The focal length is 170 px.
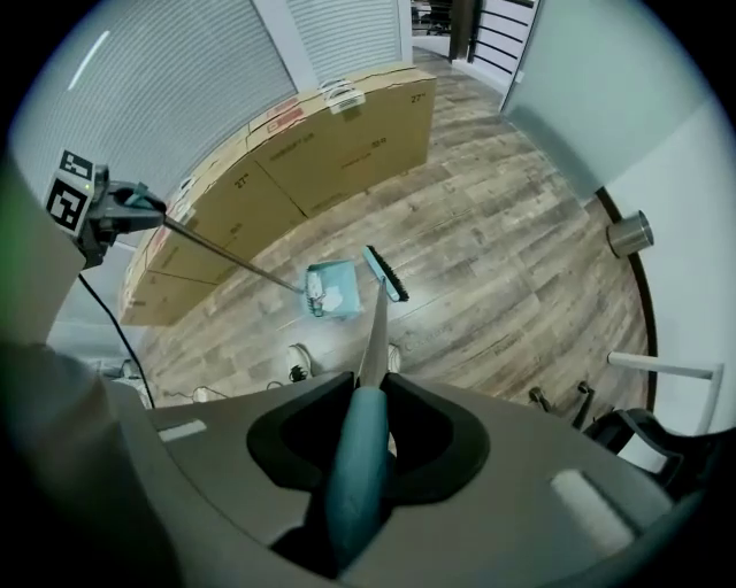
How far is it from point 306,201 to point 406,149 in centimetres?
51.0

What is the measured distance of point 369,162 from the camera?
646 millimetres

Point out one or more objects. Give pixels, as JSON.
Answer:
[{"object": "teal broom handle", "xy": [351, 494]}]

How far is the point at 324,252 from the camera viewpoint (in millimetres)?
785

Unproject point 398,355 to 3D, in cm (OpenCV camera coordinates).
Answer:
(10.3, 25.1, 63.8)

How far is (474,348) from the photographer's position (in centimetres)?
63.8

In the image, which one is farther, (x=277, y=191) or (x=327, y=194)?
(x=327, y=194)

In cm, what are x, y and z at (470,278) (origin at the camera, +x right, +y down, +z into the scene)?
(42.2, -5.1, 67.8)

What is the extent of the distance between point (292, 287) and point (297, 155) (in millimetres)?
474

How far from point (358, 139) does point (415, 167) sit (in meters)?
0.399

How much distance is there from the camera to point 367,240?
2.507ft

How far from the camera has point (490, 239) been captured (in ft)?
2.252

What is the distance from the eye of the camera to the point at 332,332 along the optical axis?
0.730 metres

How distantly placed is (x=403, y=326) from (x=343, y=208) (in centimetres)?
62.8

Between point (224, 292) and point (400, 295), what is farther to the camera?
point (224, 292)

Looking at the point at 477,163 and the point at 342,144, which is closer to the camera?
the point at 342,144

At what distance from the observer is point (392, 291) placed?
675mm

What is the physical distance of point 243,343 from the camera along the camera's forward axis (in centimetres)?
78.7
